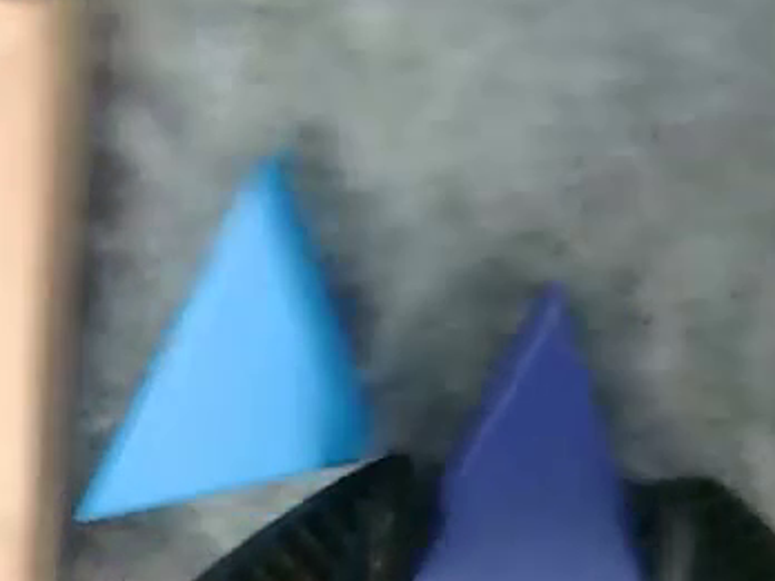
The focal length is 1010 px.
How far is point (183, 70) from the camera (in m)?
0.100
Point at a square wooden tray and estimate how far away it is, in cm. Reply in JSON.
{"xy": [21, 245], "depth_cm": 9.8}
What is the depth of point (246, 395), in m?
0.107
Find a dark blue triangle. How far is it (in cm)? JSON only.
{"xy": [537, 568], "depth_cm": 11.4}
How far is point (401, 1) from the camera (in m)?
0.097
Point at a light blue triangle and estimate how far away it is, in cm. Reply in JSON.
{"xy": [239, 388], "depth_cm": 10.6}
